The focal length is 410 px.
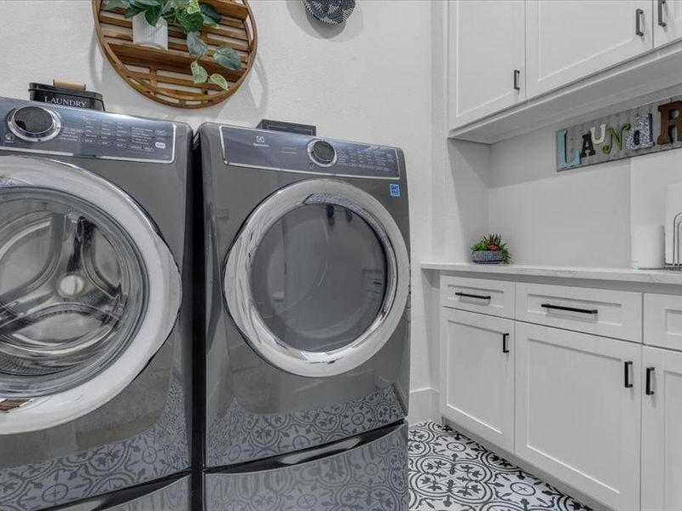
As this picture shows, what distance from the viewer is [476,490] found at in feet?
5.17

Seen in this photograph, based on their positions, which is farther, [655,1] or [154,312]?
[655,1]

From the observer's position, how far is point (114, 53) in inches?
64.6

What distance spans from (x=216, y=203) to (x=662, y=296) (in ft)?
4.29

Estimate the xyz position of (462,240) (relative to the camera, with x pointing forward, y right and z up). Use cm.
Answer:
(229, 68, 8)

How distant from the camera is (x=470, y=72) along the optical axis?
2.07 m

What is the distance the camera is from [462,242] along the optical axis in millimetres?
2293

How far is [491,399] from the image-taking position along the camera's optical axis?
5.92 feet

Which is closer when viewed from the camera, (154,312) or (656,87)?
(154,312)

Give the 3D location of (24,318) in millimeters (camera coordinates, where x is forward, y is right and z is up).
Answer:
(912, -698, -138)

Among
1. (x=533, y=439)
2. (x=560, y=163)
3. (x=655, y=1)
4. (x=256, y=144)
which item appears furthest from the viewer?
(x=560, y=163)

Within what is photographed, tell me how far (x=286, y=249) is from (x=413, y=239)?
126 centimetres

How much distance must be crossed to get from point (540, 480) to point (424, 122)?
180cm

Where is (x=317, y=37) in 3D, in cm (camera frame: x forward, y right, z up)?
(204, -12, 108)

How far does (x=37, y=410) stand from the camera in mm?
833

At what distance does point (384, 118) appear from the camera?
7.22ft

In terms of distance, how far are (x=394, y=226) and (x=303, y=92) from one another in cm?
109

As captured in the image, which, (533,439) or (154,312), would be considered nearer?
(154,312)

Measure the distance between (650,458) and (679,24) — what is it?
135 centimetres

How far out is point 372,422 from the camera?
1246mm

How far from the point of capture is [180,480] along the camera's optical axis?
1010 millimetres

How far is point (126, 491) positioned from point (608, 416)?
144 cm

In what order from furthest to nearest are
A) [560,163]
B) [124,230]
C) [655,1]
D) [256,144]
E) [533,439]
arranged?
1. [560,163]
2. [533,439]
3. [655,1]
4. [256,144]
5. [124,230]
